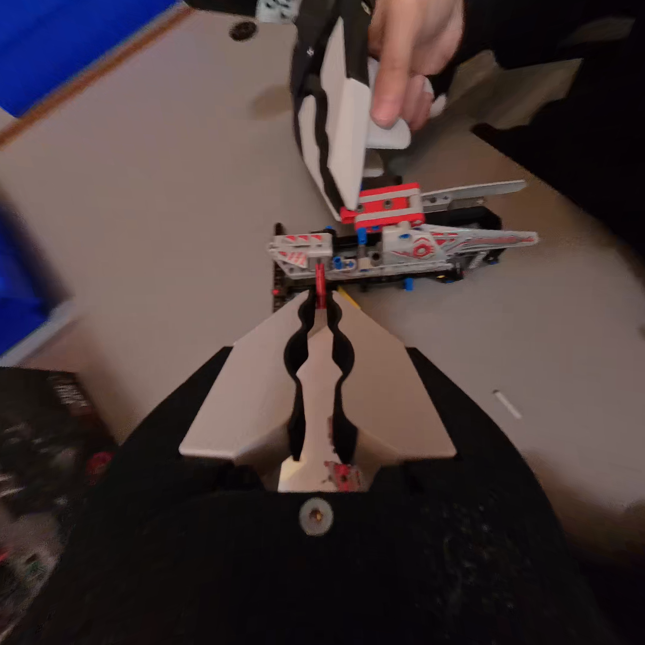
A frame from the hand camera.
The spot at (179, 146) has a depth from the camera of 30.6 cm.
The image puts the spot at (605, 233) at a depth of 24.7 cm.
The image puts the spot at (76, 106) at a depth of 33.3 cm.
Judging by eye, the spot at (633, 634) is 17.8 cm from the camera.
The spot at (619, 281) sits 23.5 cm from the camera.
